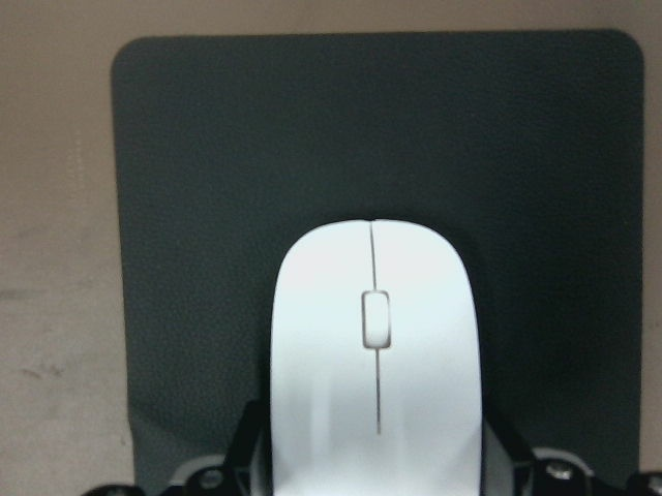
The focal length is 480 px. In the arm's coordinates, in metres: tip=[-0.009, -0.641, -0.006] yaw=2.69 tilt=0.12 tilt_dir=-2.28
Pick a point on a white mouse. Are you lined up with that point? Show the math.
White mouse: at (374, 363)
Going straight down, the gripper lands at: (368, 421)
Gap right in the picture ≈ -0.001 m
Gap up in the picture ≈ 0.026 m
Picture right, in the arm's axes = (cos(yaw), sin(yaw)) = (cos(2.69), sin(2.69)) = (-0.900, 0.436)
Picture up, in the arm's axes = (-sin(yaw), cos(yaw)) = (-0.436, -0.900)
Move = gap right × picture right + gap up × picture up = -0.001 × (-0.900, 0.436) + 0.026 × (-0.436, -0.900) = (-0.010, -0.024) m
Target = tip + move = (-0.009, -0.641) + (-0.010, -0.024) = (-0.019, -0.665) m
Length of the move = √((-0.010)² + (-0.024)²) = 0.026 m
Lined up (within 0.02 m)? 0.026 ≥ 0.02, so no
